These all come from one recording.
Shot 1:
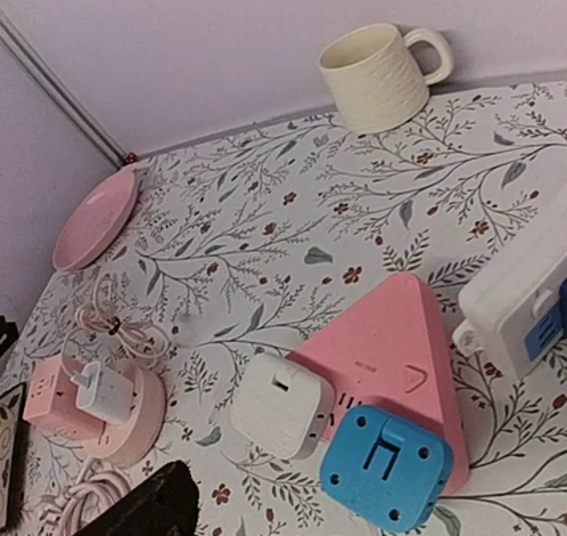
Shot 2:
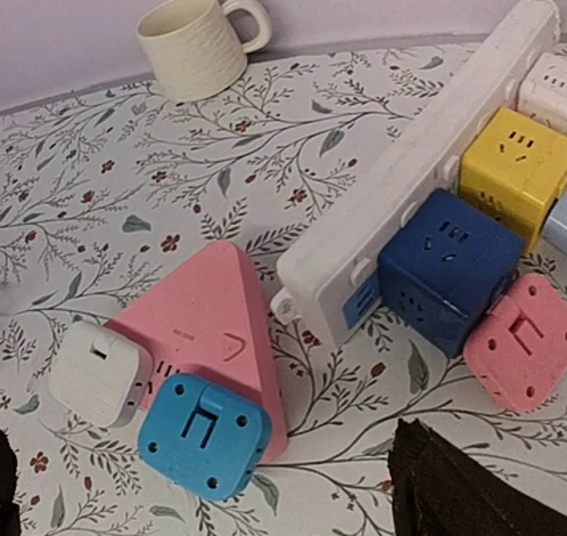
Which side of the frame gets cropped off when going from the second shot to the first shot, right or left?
Right.
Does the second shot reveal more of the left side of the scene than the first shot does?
No.
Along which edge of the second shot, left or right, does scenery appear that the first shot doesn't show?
Right.
